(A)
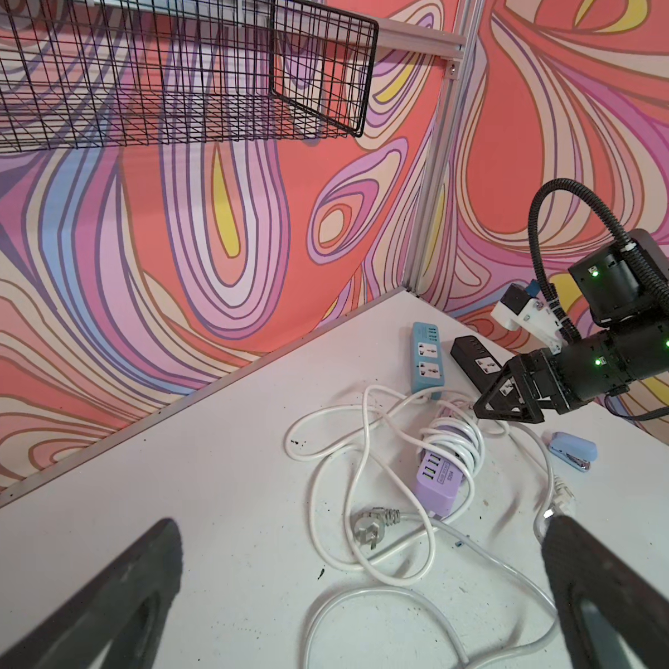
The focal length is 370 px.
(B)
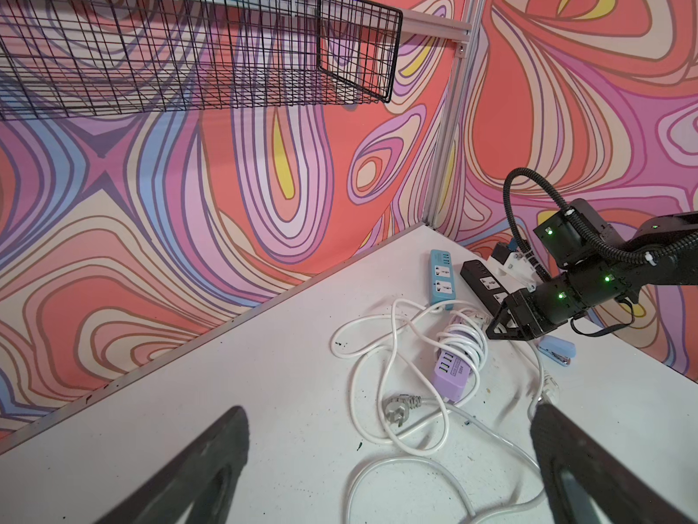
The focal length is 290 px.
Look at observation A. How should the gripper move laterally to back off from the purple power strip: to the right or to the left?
left

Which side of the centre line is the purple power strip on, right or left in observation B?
right

